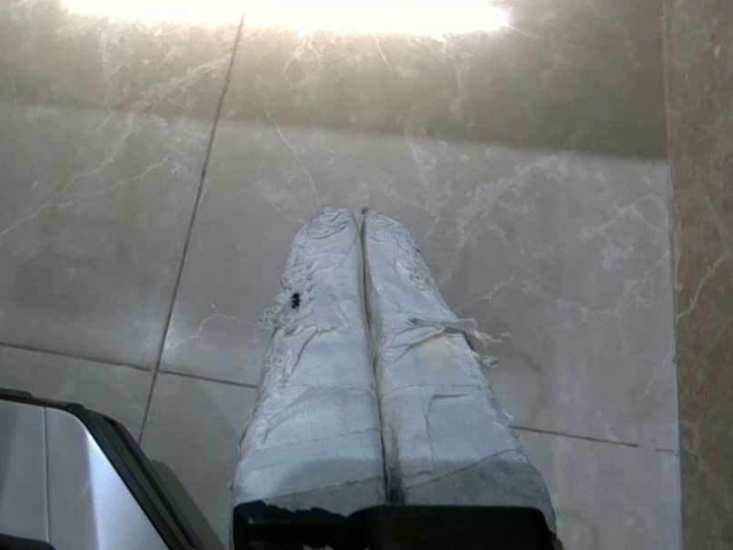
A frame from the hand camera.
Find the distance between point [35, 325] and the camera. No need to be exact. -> 65 centimetres, roughly.
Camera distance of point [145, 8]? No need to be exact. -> It's about 79 centimetres away.
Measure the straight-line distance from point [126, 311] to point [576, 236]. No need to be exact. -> 53 centimetres or so.
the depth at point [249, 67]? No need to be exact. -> Maybe 76 centimetres.
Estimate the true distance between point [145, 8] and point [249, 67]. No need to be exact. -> That's roughly 19 centimetres.
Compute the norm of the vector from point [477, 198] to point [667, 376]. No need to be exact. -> Approximately 28 centimetres.
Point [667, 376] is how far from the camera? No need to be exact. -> Roughly 65 centimetres from the viewpoint.
